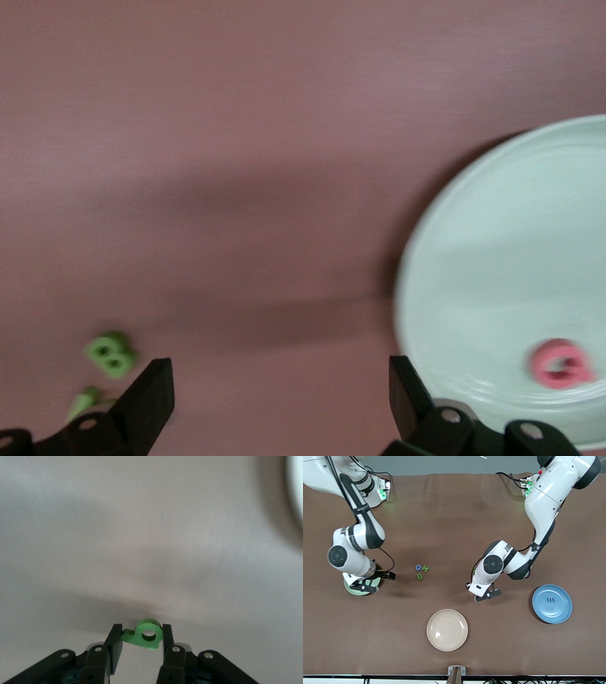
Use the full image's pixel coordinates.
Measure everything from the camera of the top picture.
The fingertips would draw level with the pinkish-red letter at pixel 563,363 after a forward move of 2.4 inches.
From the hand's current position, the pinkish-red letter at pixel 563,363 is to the right.
